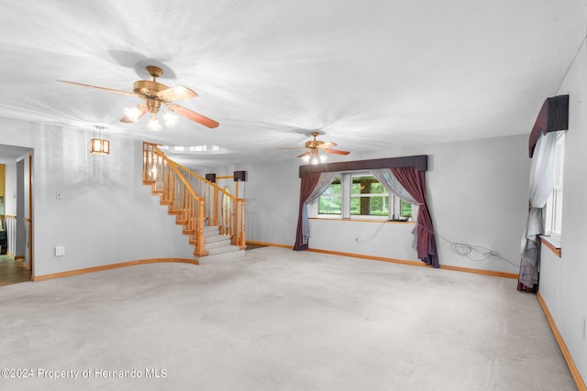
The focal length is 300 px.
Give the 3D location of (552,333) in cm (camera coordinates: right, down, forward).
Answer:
(243, 130, 282)

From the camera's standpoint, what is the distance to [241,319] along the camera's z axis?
3098mm

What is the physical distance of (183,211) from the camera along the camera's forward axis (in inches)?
236

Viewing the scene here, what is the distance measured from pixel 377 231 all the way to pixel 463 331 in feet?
11.5

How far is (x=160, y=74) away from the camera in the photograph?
2.53 m

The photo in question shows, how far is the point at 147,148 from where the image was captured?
5828mm

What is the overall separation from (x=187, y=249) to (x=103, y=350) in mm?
3538

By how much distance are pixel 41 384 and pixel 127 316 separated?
111cm

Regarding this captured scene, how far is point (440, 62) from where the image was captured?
2400mm

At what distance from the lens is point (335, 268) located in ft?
17.9

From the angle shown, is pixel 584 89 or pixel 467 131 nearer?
pixel 584 89

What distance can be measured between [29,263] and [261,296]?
4.28 metres

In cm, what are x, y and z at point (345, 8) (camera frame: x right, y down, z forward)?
(30, -108, 174)

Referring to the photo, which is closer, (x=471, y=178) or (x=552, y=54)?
(x=552, y=54)

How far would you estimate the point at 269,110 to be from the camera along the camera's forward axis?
3635 millimetres

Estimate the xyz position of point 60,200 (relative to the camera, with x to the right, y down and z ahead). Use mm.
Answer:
(-3627, 86, 4703)

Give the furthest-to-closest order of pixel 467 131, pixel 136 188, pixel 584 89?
pixel 136 188 → pixel 467 131 → pixel 584 89

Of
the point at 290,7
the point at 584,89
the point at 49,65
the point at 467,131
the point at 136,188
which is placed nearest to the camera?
the point at 290,7

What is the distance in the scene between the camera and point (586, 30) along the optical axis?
1.92m

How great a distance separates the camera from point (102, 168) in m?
5.18

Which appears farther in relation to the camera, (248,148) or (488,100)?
(248,148)

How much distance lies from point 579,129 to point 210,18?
2729 mm

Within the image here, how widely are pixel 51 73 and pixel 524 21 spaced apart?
360 centimetres
